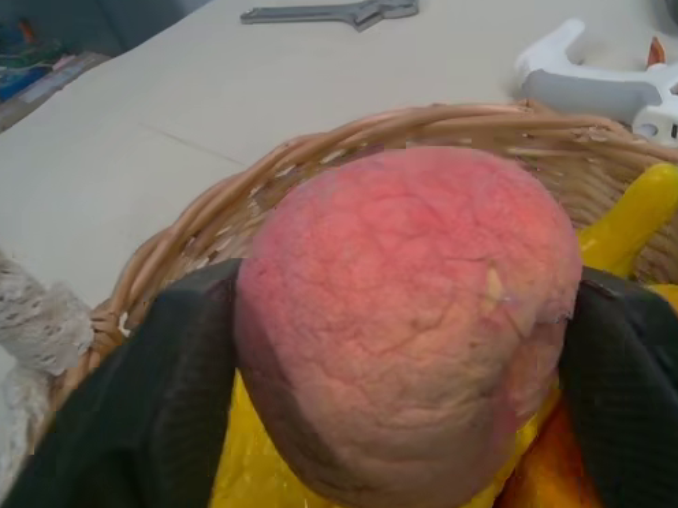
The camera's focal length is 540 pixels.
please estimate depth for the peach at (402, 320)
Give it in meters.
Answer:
~0.069 m
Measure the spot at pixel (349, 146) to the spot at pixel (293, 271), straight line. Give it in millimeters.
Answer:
~137 mm
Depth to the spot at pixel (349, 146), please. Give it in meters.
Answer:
~0.207 m
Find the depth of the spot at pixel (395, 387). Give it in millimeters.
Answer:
~69 mm
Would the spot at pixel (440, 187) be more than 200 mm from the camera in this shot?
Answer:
No
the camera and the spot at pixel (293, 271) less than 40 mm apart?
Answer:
No
